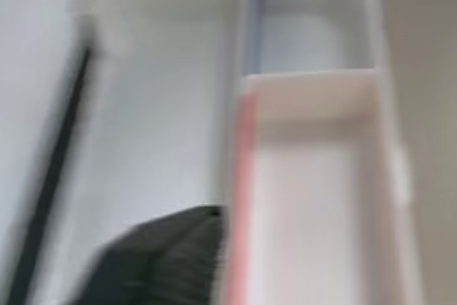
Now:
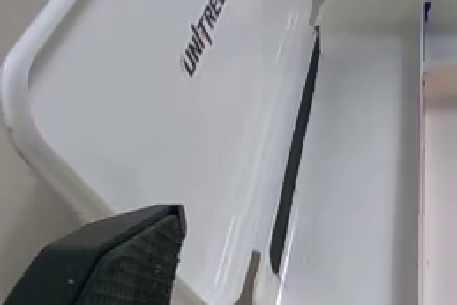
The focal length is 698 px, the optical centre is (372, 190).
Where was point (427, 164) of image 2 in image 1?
[257, 237]
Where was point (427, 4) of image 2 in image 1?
out of view
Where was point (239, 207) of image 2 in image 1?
out of view
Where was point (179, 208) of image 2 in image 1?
on the gripper
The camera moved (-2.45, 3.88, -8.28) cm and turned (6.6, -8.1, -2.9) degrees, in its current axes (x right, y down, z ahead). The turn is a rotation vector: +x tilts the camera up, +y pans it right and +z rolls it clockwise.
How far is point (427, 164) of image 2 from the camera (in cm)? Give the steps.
Match in image 1: (257, 237)
Lens distortion: small
With the camera's turn undone = (257, 237) rotated by (-6.6, 8.1, 2.9) degrees = (352, 314)
Shift in y = 314 − 164 = 150 px
Pixels from centre = 314 − 190 = 124 px
Depth = (focal length × move down − pixels from centre × move ahead) ÷ shift = (698 × 3.88 − 124 × (-8.28)) ÷ 150 = (2708.24 − (-1026.72)) ÷ 150 = 3734.96 ÷ 150 = 24.9 cm
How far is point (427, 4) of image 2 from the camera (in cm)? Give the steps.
Match in image 1: out of view, so can't triangulate
Estimated depth ≈ 30.6 cm
